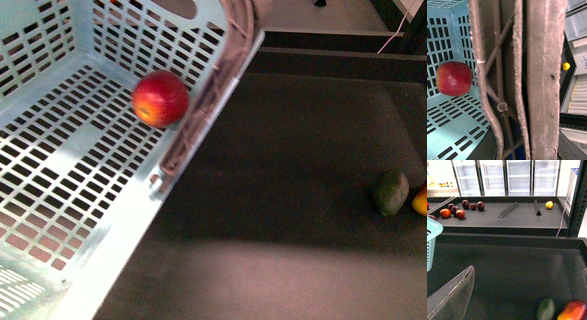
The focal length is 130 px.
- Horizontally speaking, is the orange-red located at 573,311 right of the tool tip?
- Yes
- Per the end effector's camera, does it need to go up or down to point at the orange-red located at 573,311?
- Down
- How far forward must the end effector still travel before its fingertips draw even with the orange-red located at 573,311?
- About 17.6cm
